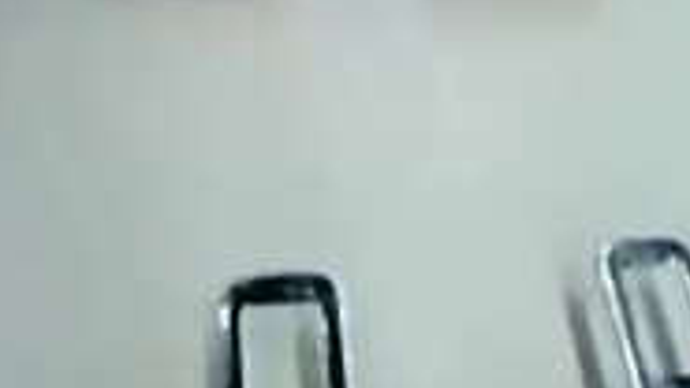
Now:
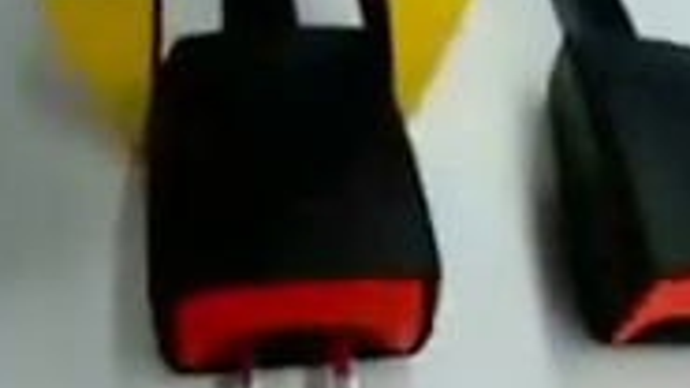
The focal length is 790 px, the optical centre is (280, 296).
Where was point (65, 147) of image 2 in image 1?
out of view
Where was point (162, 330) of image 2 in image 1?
out of view
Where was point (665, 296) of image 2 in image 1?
out of view
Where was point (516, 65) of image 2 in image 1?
out of view
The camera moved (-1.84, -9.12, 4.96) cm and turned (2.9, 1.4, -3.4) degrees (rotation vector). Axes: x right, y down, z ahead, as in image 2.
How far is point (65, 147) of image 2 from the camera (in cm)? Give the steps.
Same point in image 1: out of view, so can't triangulate
Depth by eye ≈ 17.7 cm
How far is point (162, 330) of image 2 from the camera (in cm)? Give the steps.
Same point in image 1: out of view, so can't triangulate
Depth by eye ≈ 13.4 cm
